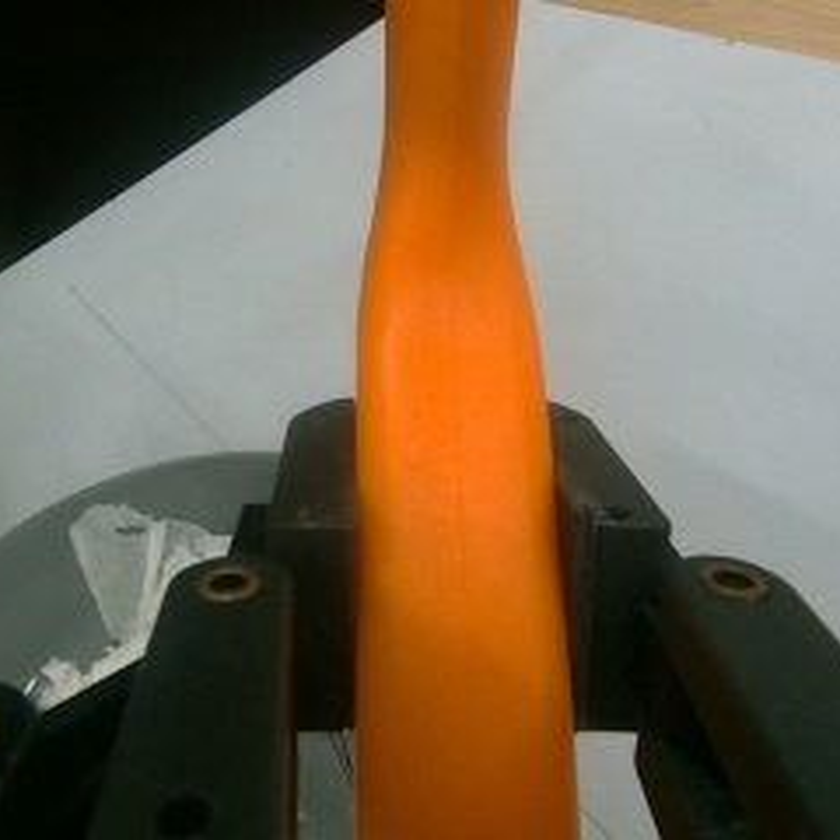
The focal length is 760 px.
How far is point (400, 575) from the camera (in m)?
0.081
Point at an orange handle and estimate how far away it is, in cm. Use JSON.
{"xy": [463, 642], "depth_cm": 7.8}
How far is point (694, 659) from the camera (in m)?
0.064
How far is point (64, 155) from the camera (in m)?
0.431
